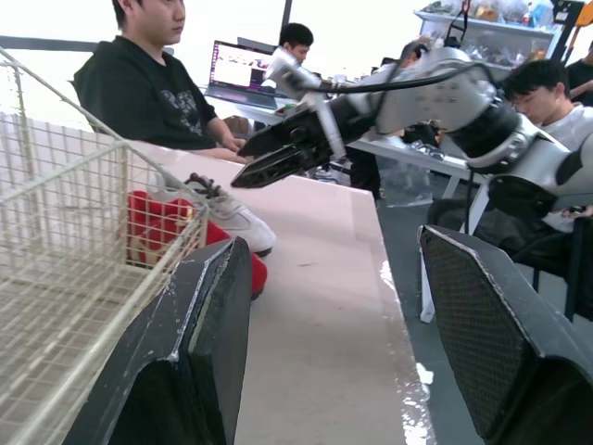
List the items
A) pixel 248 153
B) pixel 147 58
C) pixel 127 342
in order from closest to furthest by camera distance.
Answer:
pixel 127 342, pixel 248 153, pixel 147 58

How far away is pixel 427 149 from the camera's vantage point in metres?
1.306

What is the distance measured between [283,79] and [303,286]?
212 mm

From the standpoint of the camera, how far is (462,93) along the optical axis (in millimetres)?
325

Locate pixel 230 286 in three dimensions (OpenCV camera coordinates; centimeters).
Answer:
(-1.4, 1.3, 7.2)

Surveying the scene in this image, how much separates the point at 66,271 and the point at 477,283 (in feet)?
1.200

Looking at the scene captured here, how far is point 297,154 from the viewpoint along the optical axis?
34.2 cm

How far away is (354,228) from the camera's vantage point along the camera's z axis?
550 mm

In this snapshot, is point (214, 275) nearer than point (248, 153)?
Yes

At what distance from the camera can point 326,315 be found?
0.363 m

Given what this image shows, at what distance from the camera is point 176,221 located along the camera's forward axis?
35.3cm

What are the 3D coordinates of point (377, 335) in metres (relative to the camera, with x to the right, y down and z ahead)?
(0.076, 0.110, 0.352)

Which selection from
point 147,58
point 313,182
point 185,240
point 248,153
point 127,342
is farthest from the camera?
point 147,58

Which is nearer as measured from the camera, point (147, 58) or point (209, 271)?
point (209, 271)

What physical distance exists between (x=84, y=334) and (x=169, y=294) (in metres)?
0.272

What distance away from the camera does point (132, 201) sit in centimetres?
35.2

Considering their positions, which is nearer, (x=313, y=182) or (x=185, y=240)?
(x=185, y=240)

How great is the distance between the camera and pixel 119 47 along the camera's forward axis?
3.121 ft

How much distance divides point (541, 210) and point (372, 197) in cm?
33.8

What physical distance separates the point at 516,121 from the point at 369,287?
225 mm

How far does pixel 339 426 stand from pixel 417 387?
0.084m

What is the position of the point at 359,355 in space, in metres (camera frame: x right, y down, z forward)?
(0.054, 0.120, 0.323)

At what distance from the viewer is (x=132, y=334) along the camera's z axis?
6.2 cm
